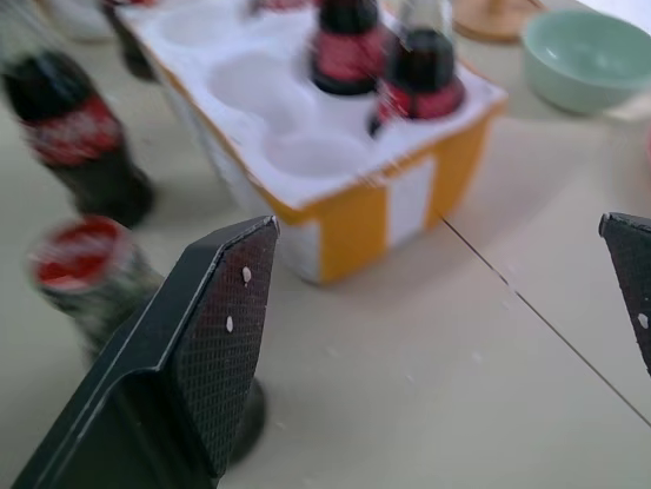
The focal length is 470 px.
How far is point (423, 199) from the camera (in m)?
0.308
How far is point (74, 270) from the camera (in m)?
0.144
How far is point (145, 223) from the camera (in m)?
0.357
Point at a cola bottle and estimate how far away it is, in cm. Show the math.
Position in the image: (74, 134)
Edge pixels: (23, 130), (92, 83)
Apparent size = sqrt((92 - 23)^2 + (130 - 83)^2) = 83 px
Real size ≈ 4.8 cm
Distance from the camera = focal length * real size / apparent size = 470 * 4.8 / 83 = 27.2 cm
